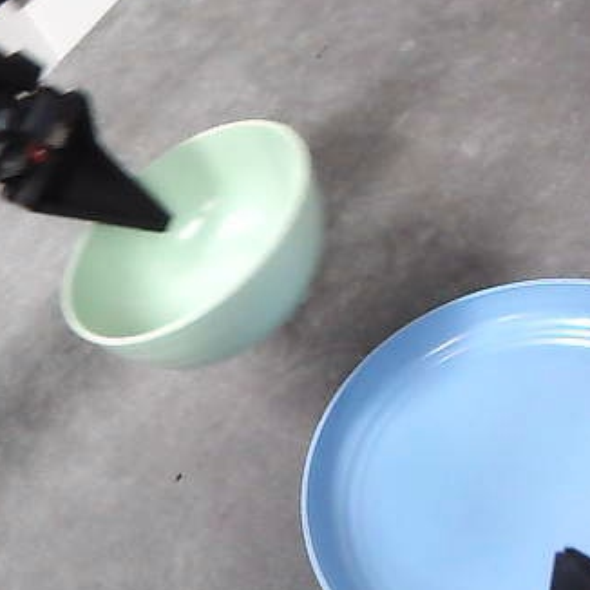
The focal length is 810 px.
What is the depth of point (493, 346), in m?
0.401
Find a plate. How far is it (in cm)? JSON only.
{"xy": [556, 482], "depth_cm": 35.5}
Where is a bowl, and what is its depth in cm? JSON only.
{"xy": [192, 248], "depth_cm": 44.8}
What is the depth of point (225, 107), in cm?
65.8
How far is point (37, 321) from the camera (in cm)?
60.4
